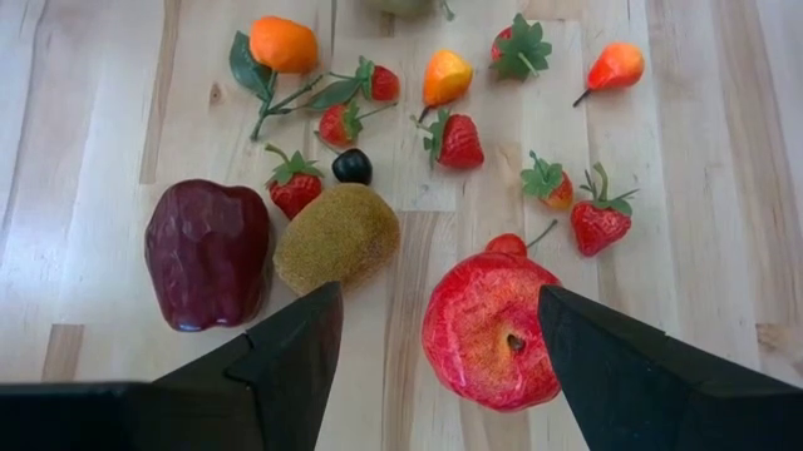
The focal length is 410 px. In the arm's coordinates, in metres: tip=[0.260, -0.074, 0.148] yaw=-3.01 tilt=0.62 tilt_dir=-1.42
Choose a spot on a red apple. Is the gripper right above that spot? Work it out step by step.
Red apple: at (491, 328)
Going straight down, the gripper lands at: (430, 319)
Gap right in the image ≈ 0.027 m
Gap up in the image ≈ -0.006 m
Image right, in the arm's axes = (cos(yaw), sin(yaw)) = (cos(-3.01), sin(-3.01)) = (-0.991, -0.131)
Image up, in the arm's axes = (-sin(yaw), cos(yaw)) = (0.131, -0.991)
Move = gap right × image right + gap up × image up = 0.027 × (-0.991, -0.131) + (-0.006) × (0.131, -0.991) = (-0.028, 0.002) m
Goal = tip + move = (0.260, -0.074) + (-0.028, 0.002) = (0.232, -0.072) m
Length of the move = √((-0.028)² + 0.002²) = 0.028 m
Lined up (within 0.02 m)? 0.028 ≥ 0.02, so no
